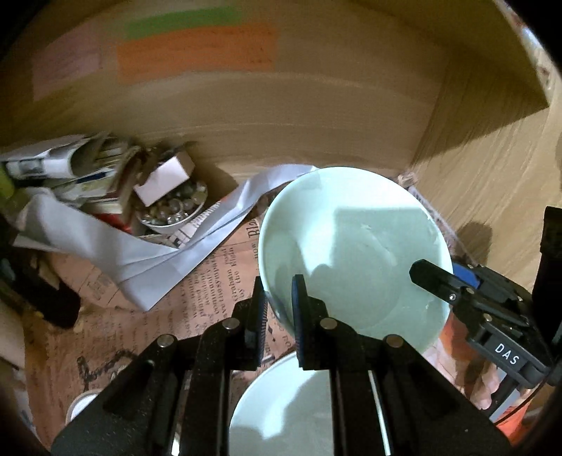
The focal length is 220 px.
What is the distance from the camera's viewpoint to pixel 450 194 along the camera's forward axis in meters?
0.304

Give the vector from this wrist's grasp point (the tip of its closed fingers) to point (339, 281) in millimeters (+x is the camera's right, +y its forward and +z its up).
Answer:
(47, 32, -9)

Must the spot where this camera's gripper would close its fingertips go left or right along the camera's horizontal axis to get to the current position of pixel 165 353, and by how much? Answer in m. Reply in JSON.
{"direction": "left", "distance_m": 0.039}

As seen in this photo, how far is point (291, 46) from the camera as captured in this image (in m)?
0.204

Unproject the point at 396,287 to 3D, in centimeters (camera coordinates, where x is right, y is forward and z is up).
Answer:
(9.7, 15.7, -5.1)

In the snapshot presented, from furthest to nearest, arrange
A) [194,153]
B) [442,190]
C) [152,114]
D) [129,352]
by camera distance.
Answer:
[442,190]
[194,153]
[152,114]
[129,352]

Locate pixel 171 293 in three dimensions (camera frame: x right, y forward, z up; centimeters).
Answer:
(-12.9, 22.3, -8.0)

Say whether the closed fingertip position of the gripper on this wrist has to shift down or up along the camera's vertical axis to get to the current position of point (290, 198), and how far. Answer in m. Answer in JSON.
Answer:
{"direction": "up", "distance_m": 0.054}

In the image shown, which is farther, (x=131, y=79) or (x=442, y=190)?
(x=442, y=190)

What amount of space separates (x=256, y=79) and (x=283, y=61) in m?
0.044

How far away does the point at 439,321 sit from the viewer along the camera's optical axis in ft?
0.359

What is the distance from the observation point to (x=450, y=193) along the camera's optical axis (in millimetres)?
303

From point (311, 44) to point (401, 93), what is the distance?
180 millimetres

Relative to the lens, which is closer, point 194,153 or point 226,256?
point 226,256

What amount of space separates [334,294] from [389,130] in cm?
33.0

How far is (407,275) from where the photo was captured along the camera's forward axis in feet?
0.510

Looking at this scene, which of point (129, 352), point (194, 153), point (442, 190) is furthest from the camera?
point (442, 190)

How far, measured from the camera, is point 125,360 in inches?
6.07

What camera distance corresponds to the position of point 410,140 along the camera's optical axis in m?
0.353

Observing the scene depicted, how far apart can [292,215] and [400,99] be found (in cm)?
31.7

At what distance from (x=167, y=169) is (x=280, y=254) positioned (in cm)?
17.9

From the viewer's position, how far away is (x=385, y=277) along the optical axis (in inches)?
6.46

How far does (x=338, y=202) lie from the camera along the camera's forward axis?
175 millimetres

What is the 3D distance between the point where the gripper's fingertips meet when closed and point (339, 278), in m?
0.058

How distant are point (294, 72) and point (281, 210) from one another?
0.216m

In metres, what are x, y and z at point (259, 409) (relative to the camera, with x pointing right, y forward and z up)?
(-0.018, 0.135, -0.158)
